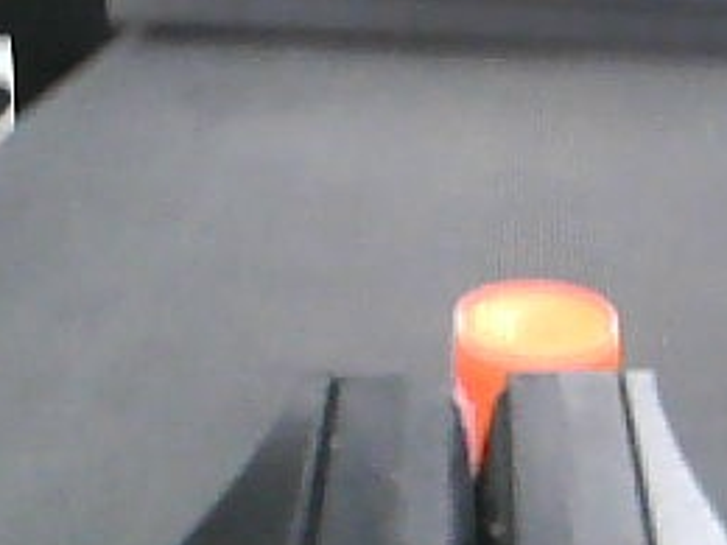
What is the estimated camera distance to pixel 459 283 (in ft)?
1.916

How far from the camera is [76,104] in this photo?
815mm

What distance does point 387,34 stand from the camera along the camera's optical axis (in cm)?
93.7

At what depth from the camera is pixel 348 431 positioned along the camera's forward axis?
0.331ft

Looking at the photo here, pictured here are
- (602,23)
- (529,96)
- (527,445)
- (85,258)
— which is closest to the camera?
(527,445)

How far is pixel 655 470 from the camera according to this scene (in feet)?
0.321

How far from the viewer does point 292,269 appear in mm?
595

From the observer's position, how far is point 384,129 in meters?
0.771

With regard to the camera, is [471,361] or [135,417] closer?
[471,361]

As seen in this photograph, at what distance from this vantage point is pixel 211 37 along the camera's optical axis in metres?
0.949

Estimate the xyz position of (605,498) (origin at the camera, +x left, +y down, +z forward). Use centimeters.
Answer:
(-1.6, 1.5, 9.4)

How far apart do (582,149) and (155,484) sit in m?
0.373

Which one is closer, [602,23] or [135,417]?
[135,417]

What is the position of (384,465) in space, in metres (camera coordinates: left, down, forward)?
(-0.002, 0.013, 0.097)

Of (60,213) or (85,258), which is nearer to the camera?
(85,258)

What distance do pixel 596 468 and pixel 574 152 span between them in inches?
25.72

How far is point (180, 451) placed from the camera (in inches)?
18.25

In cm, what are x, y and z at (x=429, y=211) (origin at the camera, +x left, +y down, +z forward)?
(-3.1, -2.9, 65.8)

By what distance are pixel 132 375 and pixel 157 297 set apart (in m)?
0.066

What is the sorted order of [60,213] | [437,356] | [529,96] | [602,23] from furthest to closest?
1. [602,23]
2. [529,96]
3. [60,213]
4. [437,356]

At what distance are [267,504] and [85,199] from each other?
1.946 ft

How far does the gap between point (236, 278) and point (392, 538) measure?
1.645 ft

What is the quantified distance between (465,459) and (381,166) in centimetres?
61.9
